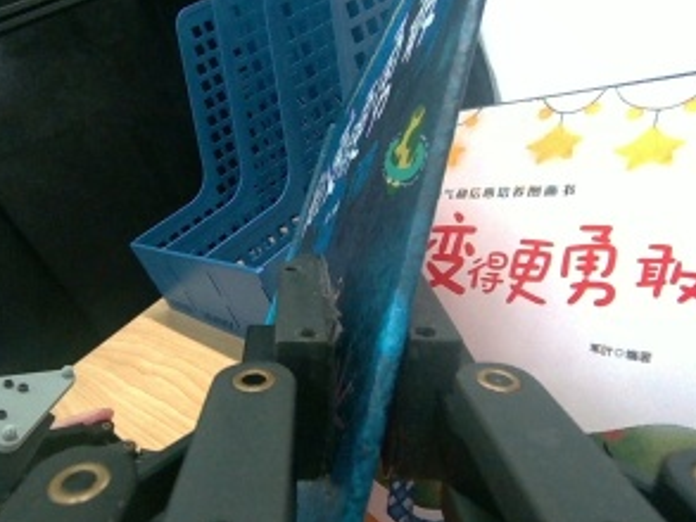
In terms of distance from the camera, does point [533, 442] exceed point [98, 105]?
No.
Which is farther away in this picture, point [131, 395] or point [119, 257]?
Point [119, 257].
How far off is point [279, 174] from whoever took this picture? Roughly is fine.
About 0.56m.
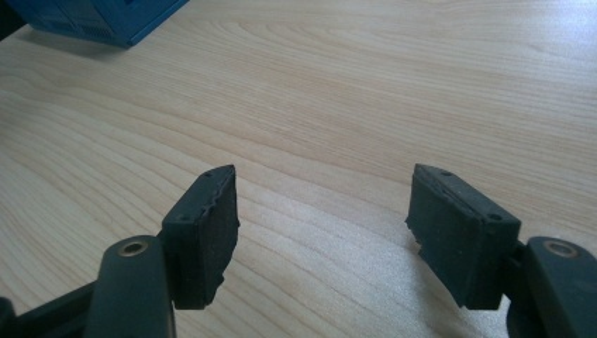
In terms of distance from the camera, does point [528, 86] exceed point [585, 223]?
Yes.
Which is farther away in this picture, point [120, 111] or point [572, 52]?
Point [120, 111].
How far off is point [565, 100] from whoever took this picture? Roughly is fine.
About 0.13m.
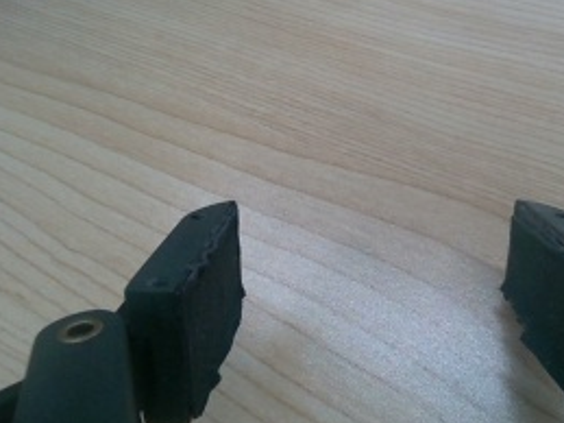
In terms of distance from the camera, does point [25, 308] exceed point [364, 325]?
Yes.
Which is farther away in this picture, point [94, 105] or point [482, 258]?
Point [94, 105].
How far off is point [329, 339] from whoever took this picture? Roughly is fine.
About 0.11m.
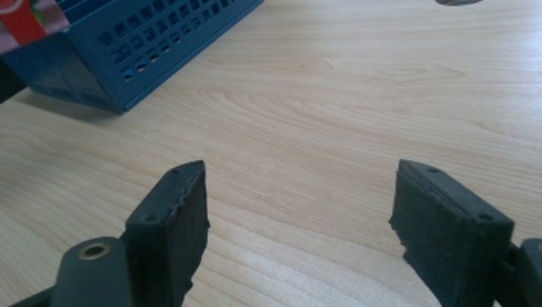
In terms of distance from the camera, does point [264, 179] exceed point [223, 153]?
No.
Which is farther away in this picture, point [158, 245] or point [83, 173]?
Point [83, 173].
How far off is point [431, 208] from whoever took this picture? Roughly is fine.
About 0.08m.
